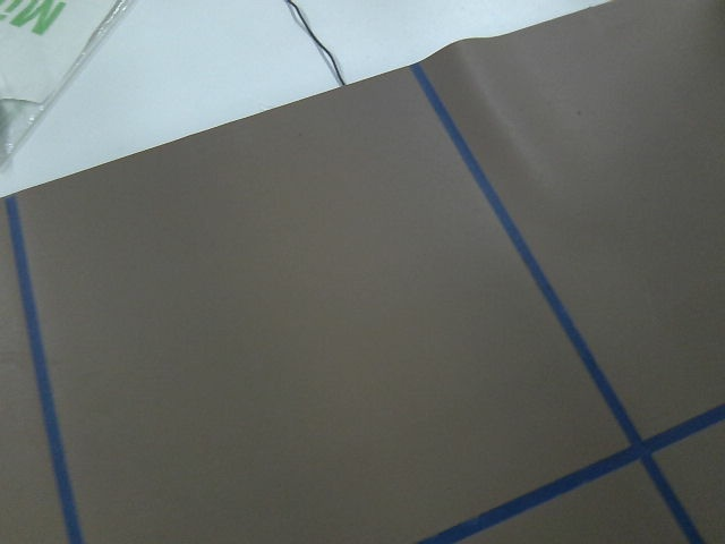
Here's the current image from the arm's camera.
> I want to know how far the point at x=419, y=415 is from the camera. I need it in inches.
15.5 in
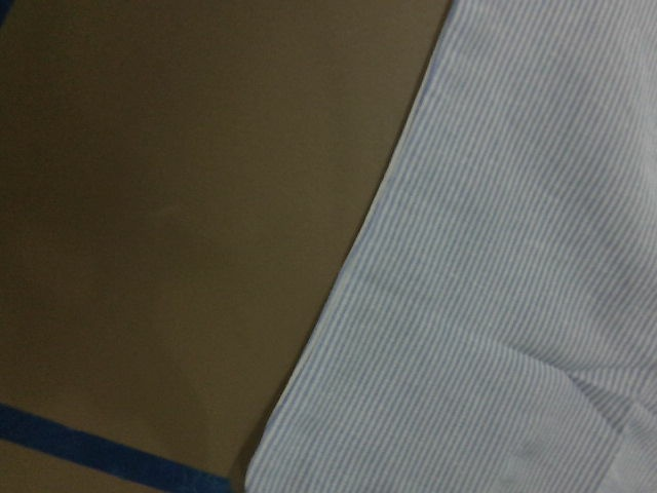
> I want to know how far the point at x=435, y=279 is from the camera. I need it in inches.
6.7 in
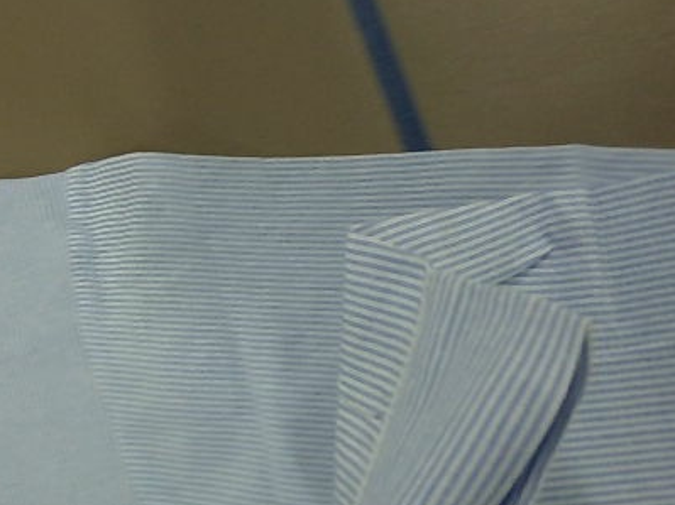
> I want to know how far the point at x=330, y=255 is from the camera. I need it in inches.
11.6 in
